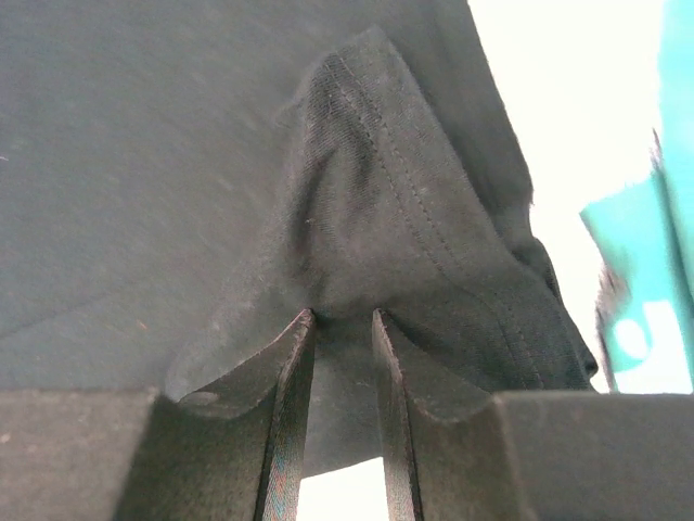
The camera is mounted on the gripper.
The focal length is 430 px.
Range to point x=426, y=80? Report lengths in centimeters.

11.9 cm

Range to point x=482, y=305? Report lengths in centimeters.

12.5 cm

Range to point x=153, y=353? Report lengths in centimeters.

19.2 cm

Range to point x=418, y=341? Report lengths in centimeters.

13.7 cm

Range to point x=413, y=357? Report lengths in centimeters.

9.9 cm

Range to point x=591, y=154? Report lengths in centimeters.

11.2 cm

